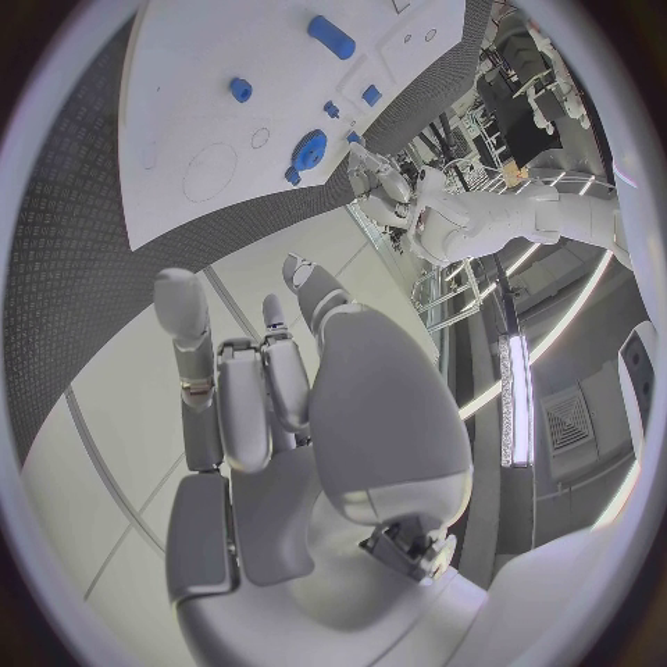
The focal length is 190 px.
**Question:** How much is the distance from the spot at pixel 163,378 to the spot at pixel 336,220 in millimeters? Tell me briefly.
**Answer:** Roughly 1492 mm in a straight line.

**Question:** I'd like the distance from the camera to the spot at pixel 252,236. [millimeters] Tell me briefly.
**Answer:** About 363 mm.

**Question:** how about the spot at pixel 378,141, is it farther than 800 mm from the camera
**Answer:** No

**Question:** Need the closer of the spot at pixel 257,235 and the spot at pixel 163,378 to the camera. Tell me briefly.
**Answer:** The spot at pixel 257,235 is in front.

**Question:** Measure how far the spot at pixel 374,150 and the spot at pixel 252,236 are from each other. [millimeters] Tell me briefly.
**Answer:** 376 mm

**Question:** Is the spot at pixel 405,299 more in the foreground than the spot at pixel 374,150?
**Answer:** No

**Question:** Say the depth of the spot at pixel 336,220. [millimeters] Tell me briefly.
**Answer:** 1375 mm, roughly.

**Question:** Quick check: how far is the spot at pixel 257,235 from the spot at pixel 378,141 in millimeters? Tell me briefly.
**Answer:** Somewhere around 358 mm.

